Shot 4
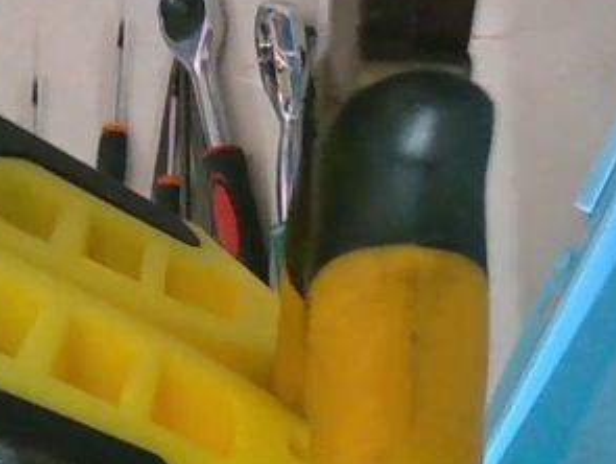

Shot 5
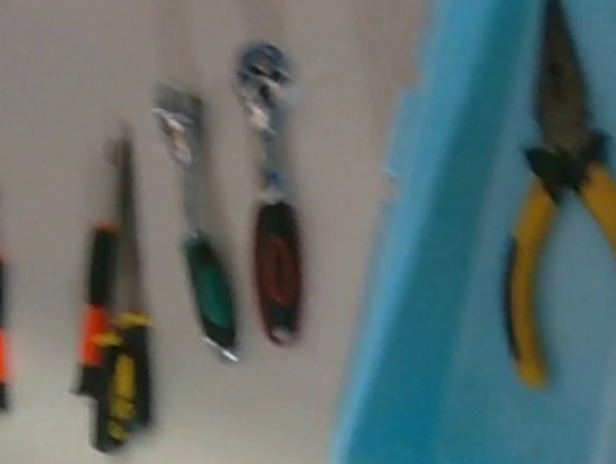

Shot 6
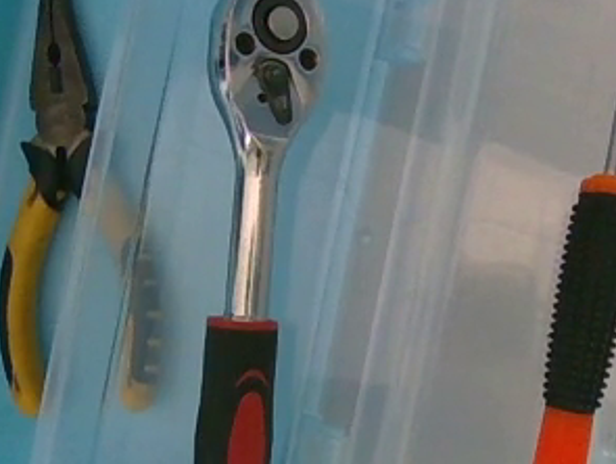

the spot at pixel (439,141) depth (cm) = 28.1
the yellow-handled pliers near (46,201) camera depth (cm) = 29.5
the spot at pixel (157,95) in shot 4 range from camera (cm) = 38.5
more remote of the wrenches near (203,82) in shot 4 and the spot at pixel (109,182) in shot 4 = wrenches near (203,82) in shot 4
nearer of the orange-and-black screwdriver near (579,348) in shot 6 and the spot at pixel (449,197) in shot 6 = orange-and-black screwdriver near (579,348) in shot 6
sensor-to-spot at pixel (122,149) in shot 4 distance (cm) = 38.7
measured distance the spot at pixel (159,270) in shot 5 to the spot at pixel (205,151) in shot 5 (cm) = 6.7
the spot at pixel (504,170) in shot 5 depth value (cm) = 34.2
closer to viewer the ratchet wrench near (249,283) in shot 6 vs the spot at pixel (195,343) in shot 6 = ratchet wrench near (249,283) in shot 6
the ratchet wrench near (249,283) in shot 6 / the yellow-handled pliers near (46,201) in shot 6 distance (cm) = 12.5
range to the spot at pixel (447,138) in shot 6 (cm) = 28.0
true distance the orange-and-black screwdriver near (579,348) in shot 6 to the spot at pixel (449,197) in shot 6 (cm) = 12.8
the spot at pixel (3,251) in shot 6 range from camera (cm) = 30.9
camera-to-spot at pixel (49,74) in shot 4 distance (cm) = 43.0
